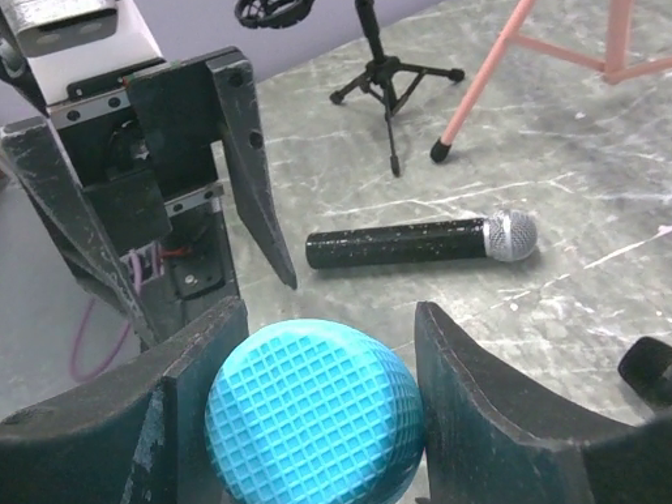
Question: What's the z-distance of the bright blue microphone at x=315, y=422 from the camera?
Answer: about 4.0 inches

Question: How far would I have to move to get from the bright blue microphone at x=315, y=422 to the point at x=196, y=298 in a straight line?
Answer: about 22.2 inches

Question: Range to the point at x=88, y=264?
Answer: about 11.4 inches

